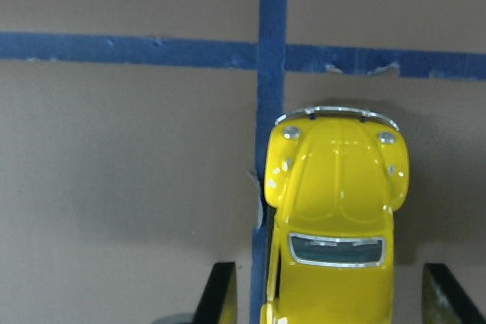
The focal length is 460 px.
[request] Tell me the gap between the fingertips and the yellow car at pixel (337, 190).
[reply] ~0.039 meters
